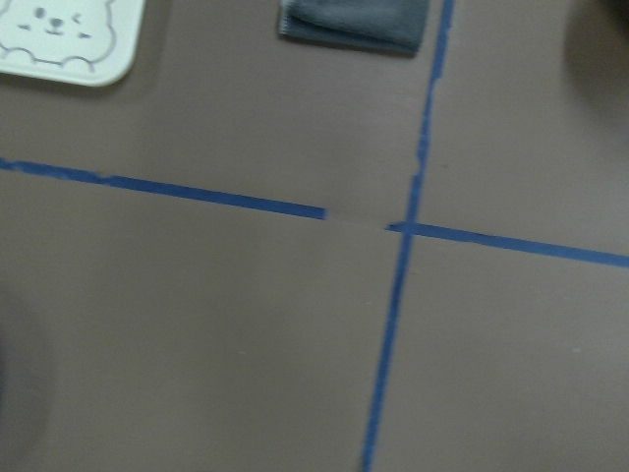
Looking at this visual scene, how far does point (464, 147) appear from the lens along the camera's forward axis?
390mm

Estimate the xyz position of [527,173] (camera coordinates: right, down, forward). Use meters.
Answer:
(0.182, -0.052, 0.391)

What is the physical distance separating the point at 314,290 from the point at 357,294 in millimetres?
37

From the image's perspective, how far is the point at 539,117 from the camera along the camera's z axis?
39.3cm

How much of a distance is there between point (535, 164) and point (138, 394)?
1.272ft

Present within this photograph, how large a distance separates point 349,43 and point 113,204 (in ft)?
0.792

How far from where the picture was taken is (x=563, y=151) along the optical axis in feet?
1.287

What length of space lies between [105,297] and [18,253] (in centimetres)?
8.2

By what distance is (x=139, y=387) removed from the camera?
1.234 feet

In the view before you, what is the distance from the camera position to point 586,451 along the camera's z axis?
38.4 cm

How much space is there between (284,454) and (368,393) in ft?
0.281

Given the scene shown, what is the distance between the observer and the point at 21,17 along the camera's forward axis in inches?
14.89

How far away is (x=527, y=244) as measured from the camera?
1.275 ft

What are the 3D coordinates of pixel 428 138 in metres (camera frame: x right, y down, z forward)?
(0.096, -0.082, 0.389)

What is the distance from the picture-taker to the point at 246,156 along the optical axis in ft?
1.262

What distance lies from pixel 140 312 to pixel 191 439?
11.3 cm

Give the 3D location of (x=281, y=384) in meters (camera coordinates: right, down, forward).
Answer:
(-0.028, 0.126, 0.379)

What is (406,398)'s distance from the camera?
381 mm
